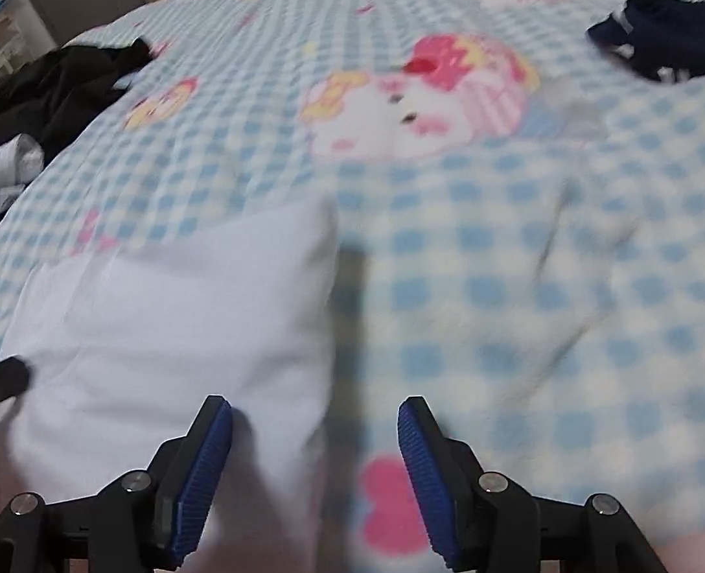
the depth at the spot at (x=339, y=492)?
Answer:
Its depth is about 12.6 cm.
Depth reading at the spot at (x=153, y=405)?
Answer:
It's roughly 12.5 cm from the lens.
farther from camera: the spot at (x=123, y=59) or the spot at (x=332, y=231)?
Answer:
The spot at (x=123, y=59) is further away.
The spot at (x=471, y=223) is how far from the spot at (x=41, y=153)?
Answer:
My estimate is 50.7 cm.
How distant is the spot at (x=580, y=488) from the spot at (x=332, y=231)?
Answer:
It's about 13.5 cm.
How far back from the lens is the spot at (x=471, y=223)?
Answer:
I'd say 17.2 cm.
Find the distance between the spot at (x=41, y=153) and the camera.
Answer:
The depth is 37.1 cm.
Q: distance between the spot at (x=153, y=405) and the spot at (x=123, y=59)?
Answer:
67.4 cm or so.
